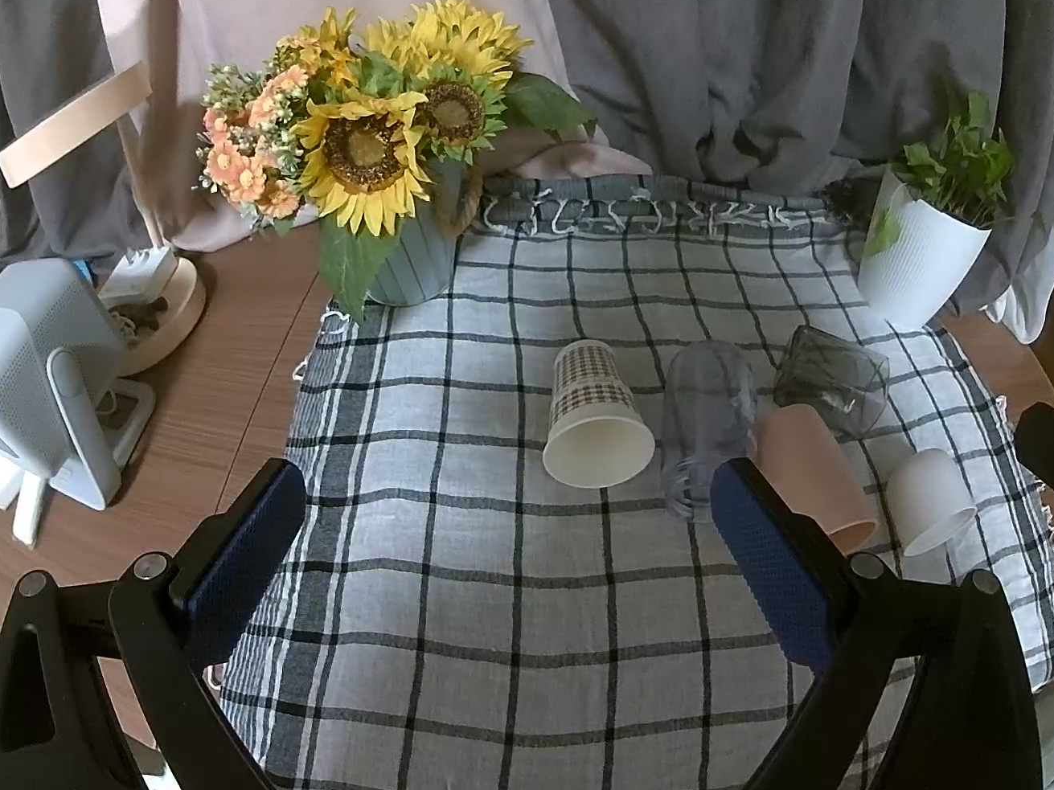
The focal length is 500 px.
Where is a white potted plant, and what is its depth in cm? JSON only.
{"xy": [925, 216], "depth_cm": 33.7}
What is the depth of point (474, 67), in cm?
34.0
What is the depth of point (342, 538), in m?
0.312
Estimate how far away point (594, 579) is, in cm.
28.8
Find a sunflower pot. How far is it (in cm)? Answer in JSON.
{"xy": [416, 271], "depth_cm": 44.9}
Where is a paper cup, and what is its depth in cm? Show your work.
Location: (600, 441)
Edge pixels: (551, 409), (643, 421)
Apparent size = sqrt((643 - 551)^2 + (421 - 409)^2) = 93 px
Actual size: about 6.1 cm
Depth = focal length * actual size / apparent size = 500 * 6.1 / 93 = 32.8 cm
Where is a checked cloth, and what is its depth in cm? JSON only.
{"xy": [470, 637], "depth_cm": 26.2}
